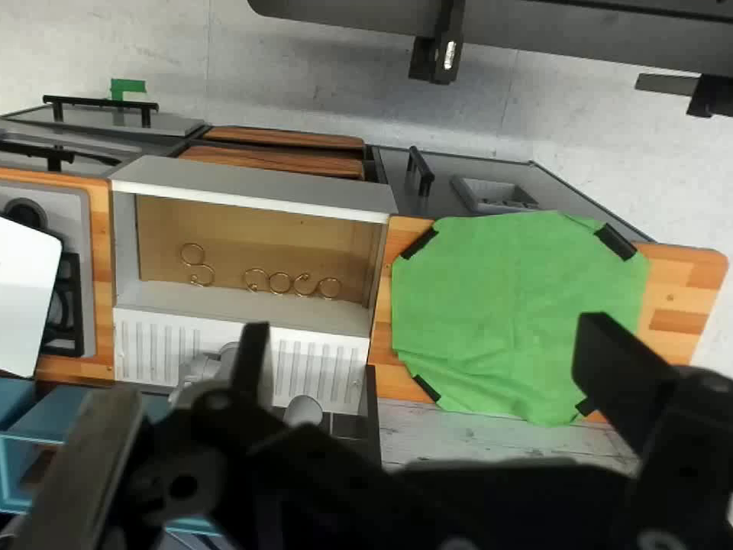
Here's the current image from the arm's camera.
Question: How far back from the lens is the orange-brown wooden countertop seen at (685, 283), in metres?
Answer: 0.711

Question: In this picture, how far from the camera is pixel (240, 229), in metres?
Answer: 0.752

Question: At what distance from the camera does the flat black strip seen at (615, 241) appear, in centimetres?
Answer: 67.1

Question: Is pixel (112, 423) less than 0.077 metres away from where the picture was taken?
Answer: no

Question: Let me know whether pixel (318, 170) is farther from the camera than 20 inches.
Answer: yes

